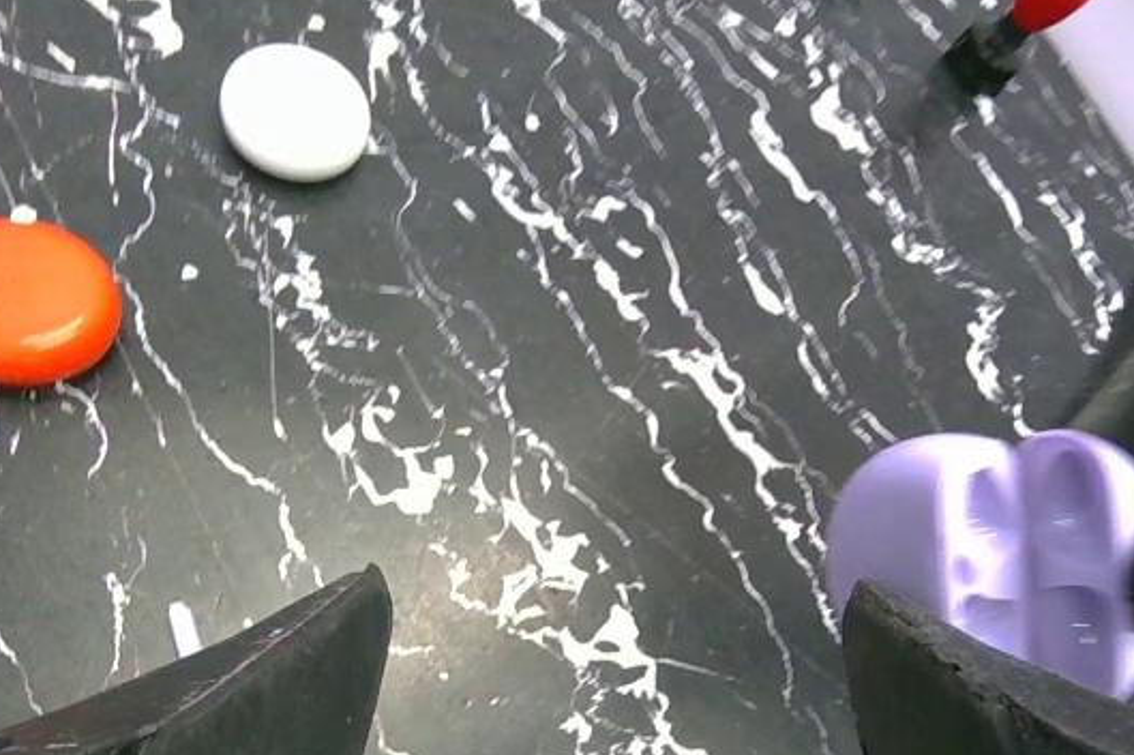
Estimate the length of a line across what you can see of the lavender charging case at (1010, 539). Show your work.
Actual span ~ 4.5 cm
Opposite edges: (842, 492), (1129, 573)
Apparent span = sqrt((1129 - 842)**2 + (573 - 492)**2) = 298 px
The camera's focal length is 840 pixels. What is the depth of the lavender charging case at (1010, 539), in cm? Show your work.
Depth = focal length * actual span / apparent span = 840 * 4.5 / 298 = 12.7 cm
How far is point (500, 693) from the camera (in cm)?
26.6
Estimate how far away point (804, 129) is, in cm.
42.0
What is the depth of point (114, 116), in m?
0.280
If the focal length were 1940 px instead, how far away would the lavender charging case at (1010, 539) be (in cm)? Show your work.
Depth = focal length * actual span / apparent span = 1940 * 4.5 / 298 = 29.3 cm
